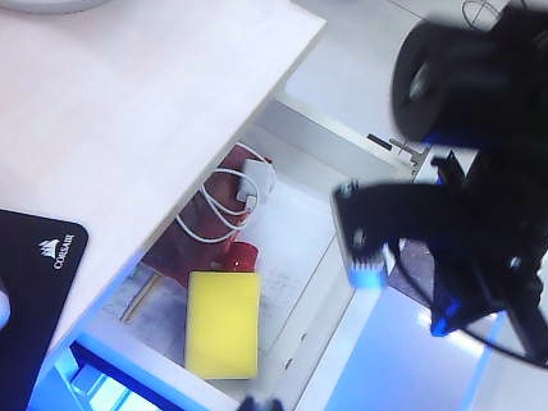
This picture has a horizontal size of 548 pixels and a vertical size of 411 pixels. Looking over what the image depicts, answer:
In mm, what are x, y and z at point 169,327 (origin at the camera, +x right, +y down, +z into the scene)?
(-107, 126, 622)

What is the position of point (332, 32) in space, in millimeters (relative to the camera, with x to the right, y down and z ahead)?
(174, -518, 1710)

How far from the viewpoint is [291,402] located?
1.849 ft

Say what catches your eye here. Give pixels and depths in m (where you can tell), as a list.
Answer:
- white cable [222,240]
- cleaning sponge [220,323]: 0.583 m
- drawer [346,135]: 0.711 m

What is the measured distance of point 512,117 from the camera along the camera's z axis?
26.1 centimetres

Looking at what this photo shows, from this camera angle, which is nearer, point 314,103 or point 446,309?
point 446,309

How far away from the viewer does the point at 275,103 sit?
727mm

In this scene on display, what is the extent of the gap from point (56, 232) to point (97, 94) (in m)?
0.145

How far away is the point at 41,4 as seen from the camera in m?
0.571

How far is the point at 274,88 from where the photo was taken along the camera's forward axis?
59.6cm

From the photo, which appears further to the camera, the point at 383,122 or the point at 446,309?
the point at 383,122

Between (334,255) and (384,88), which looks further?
(384,88)

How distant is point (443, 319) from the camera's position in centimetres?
37.8

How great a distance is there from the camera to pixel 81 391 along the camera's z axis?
0.618 m

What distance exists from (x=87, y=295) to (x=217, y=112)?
207 mm

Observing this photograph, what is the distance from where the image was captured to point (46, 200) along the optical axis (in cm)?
49.1

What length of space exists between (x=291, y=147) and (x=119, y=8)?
270 millimetres

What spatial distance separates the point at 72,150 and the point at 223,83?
15.7 cm
